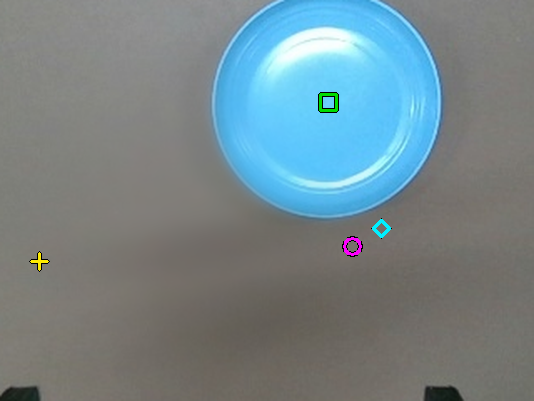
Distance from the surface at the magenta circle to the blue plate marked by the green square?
~13.6 cm

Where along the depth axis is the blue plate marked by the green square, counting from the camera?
Its depth is about 56.9 cm.

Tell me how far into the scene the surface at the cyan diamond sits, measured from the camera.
I'd say 60.0 cm.

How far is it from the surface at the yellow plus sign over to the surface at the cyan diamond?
I'd say 32.1 cm.

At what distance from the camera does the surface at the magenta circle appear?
About 60.4 cm from the camera.

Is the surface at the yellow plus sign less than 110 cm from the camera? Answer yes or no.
Yes.

